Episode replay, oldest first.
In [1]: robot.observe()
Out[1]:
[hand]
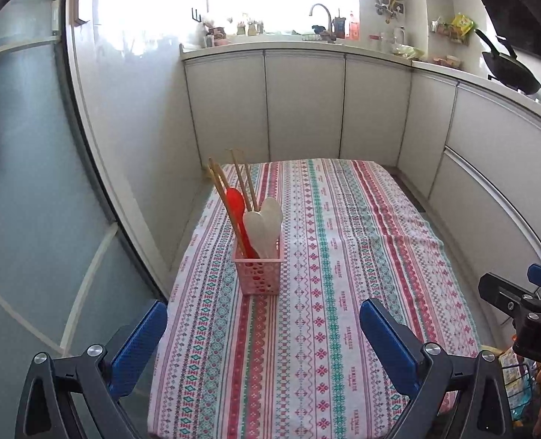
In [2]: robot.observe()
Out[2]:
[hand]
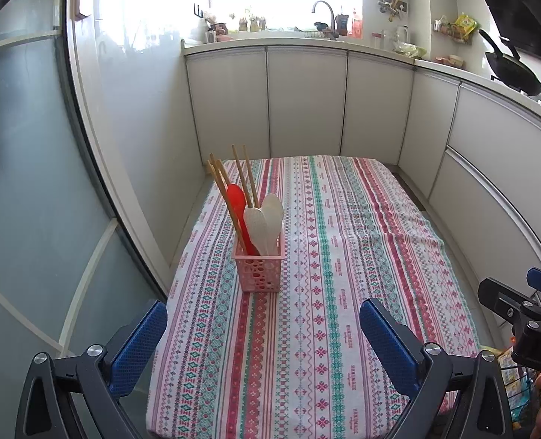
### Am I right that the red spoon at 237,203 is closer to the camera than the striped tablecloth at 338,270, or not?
yes

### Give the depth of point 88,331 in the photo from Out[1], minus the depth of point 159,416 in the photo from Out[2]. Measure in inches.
1.6 inches

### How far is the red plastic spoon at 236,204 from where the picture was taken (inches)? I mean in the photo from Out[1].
13.5 inches

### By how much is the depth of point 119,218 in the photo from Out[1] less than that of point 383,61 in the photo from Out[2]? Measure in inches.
20.9 inches

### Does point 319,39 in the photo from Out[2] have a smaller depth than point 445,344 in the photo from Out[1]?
no

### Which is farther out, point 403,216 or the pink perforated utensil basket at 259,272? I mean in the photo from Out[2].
point 403,216

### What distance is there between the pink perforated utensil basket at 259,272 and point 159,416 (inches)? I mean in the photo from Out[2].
11.3 inches

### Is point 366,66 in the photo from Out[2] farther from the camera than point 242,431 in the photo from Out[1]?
yes

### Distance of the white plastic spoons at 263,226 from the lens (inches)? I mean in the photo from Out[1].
14.1 inches

